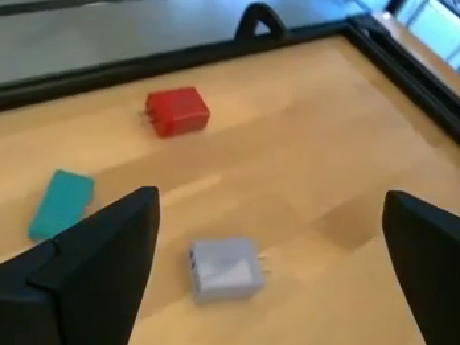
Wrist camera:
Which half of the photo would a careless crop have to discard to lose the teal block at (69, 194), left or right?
left

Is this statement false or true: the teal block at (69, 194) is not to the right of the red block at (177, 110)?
true

